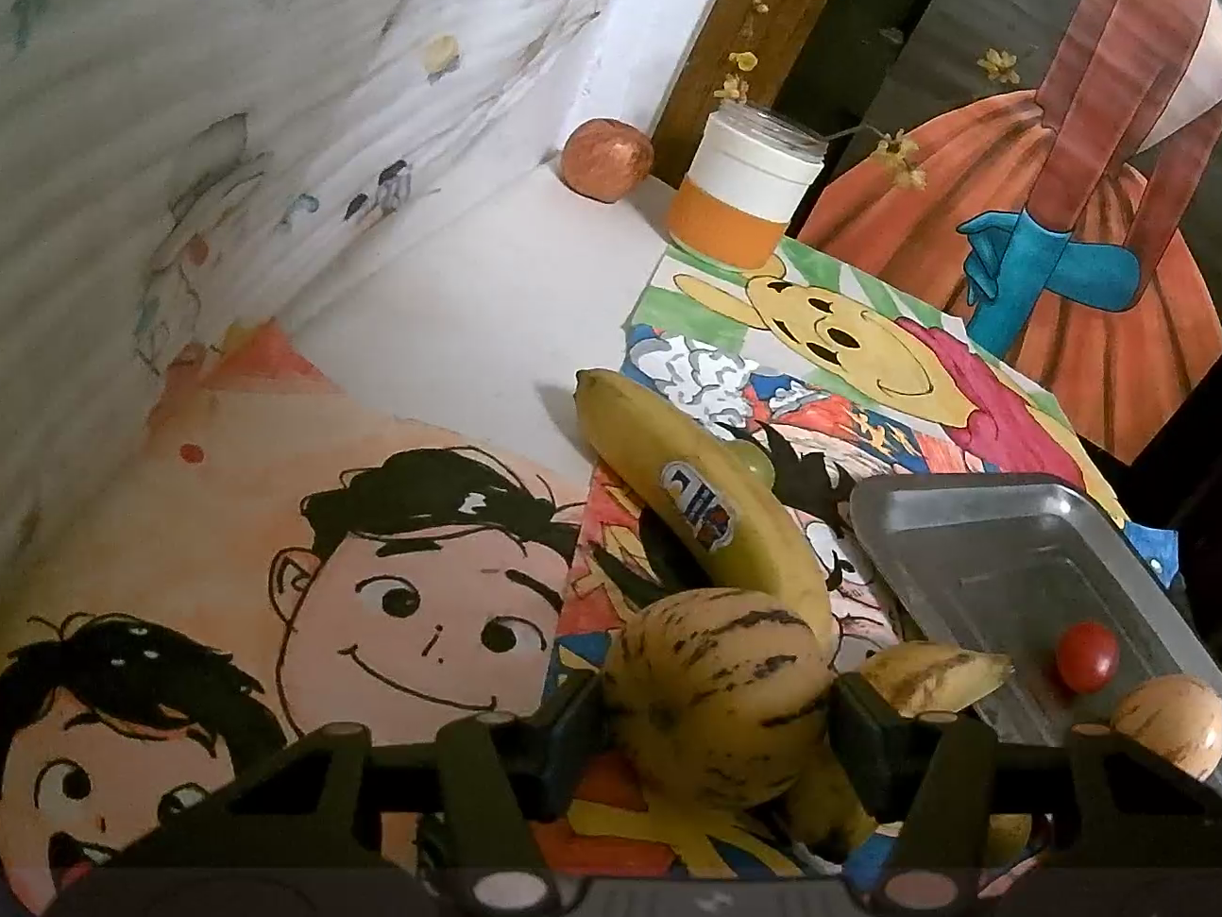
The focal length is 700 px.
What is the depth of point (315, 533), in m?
0.17
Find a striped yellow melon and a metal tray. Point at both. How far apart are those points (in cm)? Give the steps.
Striped yellow melon: at (717, 679), depth ≈ 13.5 cm
Metal tray: at (1000, 560), depth ≈ 31.8 cm
Offset across the image ≈ 13.7 cm
Depth offset = 31.8 - 13.5 = 18.3 cm
Distance = sqrt(offset across the image^2 + depth offset^2) = sqrt(13.7^2 + 18.3^2) = 22.9 cm
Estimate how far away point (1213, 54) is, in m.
0.53
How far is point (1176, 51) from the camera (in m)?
0.54
